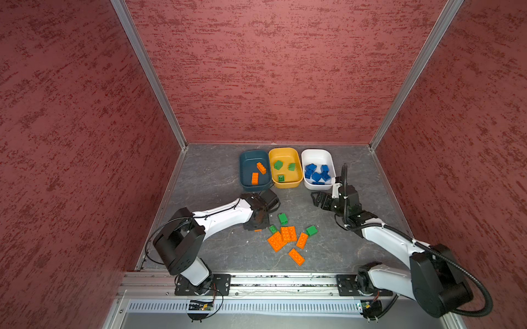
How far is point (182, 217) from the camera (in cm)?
46.7
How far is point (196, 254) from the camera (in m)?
0.48
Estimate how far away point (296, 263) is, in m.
0.81
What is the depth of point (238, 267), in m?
0.81
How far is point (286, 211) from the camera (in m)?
0.96
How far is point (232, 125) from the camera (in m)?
1.17
